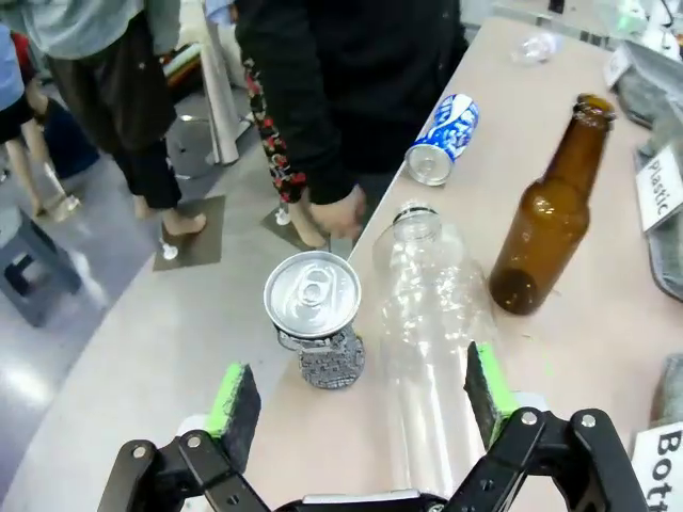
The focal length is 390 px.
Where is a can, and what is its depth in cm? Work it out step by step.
Location: (312, 292)
Edge pixels: (274, 323), (353, 318)
Size in pixels = √((353 − 274)² + (323 − 318)²) = 79 px
True size ≈ 4.1 cm
Depth = focal length × true size / size in pixels = 390 × 4.1 / 79 = 20.2 cm
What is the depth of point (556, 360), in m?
0.278
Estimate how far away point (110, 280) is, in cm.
142.8
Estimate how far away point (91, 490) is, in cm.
90.6
